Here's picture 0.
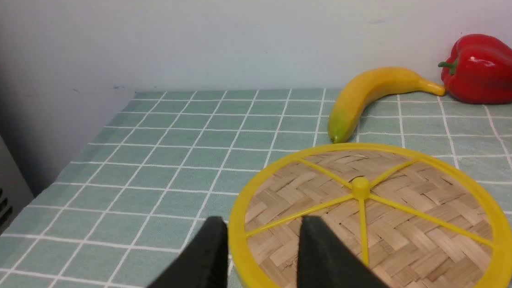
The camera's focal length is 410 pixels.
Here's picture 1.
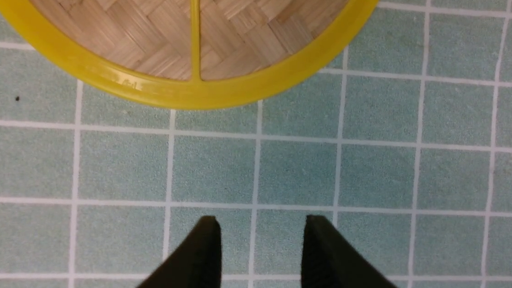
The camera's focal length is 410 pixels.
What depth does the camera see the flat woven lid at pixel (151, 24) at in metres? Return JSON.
{"answer_m": 0.200}
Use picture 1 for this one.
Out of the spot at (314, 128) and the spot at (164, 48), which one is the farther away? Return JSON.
{"answer": "spot at (314, 128)"}
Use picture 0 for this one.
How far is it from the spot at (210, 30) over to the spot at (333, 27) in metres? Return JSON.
{"answer_m": 0.164}
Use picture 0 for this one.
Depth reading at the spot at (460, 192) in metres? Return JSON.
{"answer_m": 0.349}
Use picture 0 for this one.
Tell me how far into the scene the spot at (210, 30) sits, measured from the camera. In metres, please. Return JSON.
{"answer_m": 0.567}
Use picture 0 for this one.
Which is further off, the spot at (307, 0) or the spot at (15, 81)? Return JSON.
{"answer": "spot at (15, 81)"}
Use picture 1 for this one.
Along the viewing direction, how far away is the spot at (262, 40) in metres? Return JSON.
{"answer_m": 0.209}
